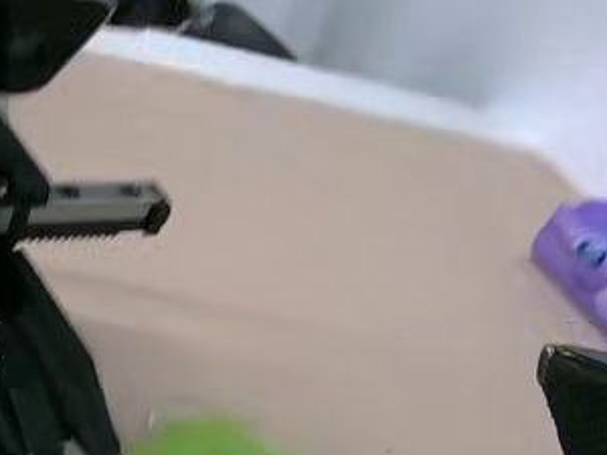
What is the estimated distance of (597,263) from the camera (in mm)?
611

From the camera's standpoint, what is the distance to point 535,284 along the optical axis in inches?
25.26

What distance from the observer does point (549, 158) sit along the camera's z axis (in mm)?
876

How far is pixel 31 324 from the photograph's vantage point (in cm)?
17.5

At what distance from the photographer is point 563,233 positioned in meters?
0.641

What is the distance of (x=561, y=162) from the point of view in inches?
33.85

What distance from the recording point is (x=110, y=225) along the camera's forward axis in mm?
206
